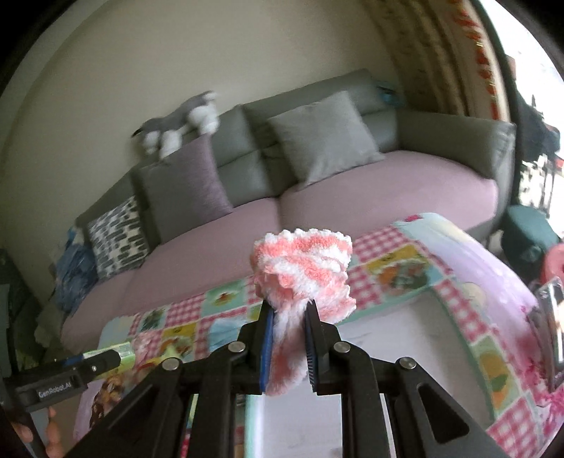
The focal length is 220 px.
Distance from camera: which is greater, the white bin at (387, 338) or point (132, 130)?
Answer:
point (132, 130)
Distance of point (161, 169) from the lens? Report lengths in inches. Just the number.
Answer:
32.4
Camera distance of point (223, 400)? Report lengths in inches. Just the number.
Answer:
2.0
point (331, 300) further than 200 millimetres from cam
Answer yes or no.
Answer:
No
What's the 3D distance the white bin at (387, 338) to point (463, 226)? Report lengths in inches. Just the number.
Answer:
16.1
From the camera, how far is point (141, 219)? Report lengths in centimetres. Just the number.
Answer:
104.1
